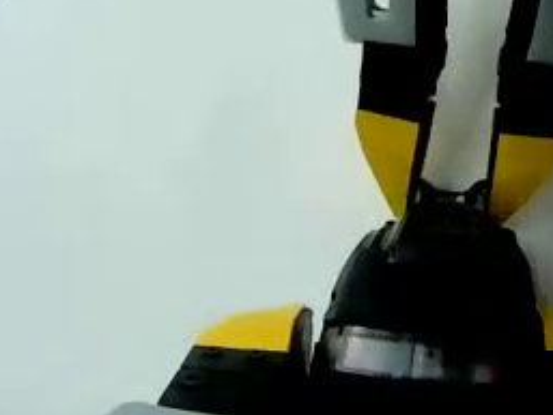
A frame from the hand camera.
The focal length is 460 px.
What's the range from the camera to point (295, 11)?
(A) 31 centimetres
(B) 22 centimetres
(B)
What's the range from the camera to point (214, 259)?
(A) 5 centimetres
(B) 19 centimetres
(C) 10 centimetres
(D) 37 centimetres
(B)
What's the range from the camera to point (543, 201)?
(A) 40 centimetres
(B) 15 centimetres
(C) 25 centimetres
(B)
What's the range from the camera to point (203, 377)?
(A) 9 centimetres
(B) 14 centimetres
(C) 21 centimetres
(A)
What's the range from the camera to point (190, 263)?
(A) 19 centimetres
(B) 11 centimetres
(A)
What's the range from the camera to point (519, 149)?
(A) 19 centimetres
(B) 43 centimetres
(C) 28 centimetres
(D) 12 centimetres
(D)
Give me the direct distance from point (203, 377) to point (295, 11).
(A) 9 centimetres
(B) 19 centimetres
(B)
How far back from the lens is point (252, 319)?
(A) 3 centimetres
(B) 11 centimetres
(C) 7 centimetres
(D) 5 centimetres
(B)
